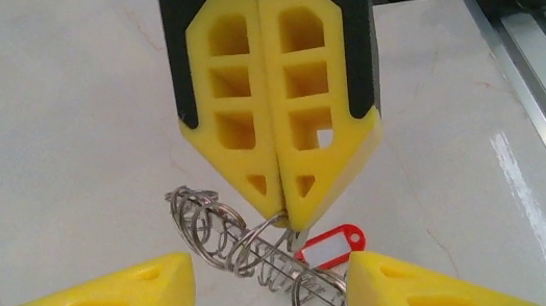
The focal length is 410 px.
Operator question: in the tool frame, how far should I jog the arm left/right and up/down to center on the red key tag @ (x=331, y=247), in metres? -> Go 0.042 m right and 0.119 m down.
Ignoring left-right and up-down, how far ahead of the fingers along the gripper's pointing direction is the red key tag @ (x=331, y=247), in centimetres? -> Looks like 13.7 cm.
